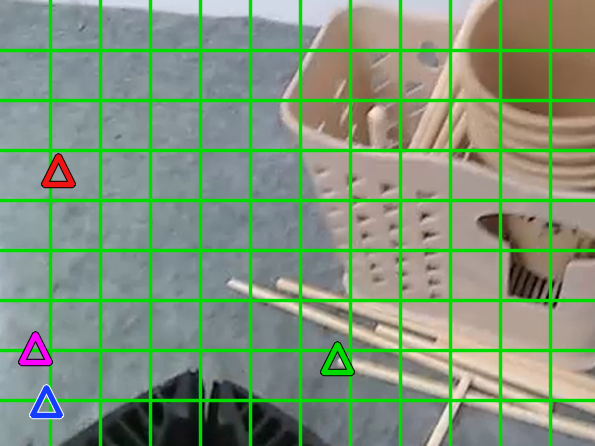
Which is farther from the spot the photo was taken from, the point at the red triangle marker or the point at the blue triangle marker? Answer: point at the red triangle marker
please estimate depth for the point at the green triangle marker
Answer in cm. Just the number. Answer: 40.6
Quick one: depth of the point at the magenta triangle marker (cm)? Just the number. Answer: 45.1
